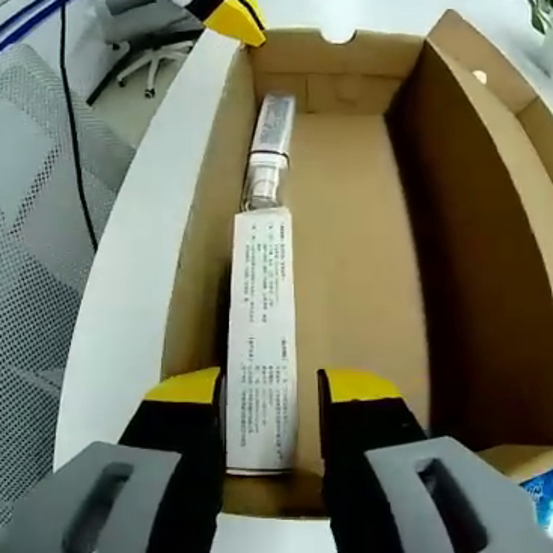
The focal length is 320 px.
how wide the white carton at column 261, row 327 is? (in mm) 26 millimetres
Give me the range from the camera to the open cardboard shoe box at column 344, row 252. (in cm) 20.8 centimetres
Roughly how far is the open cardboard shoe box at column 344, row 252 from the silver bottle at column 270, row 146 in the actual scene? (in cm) 9.1 centimetres
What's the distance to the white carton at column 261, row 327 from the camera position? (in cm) 12.4 centimetres
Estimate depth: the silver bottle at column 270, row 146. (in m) 0.223 metres
